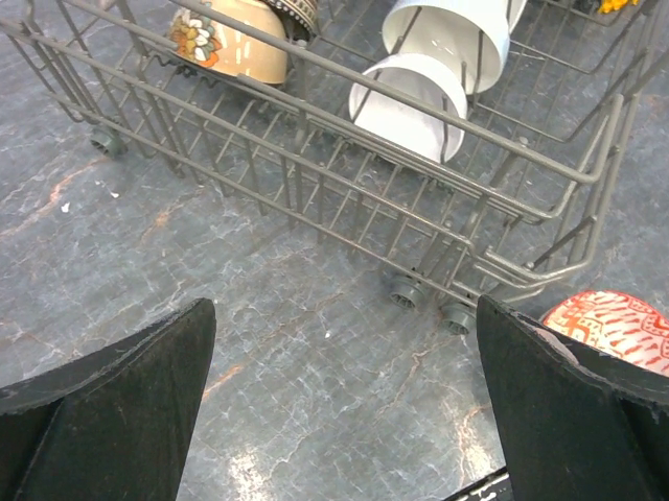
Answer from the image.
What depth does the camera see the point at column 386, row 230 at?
44.9 centimetres
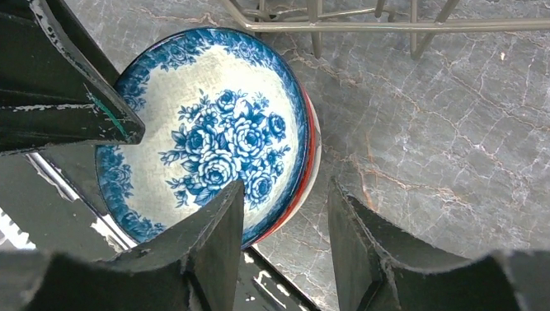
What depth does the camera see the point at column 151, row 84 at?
20.6 centimetres
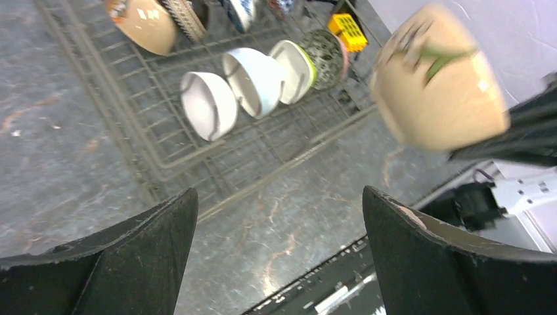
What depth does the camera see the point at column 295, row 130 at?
58.8 centimetres
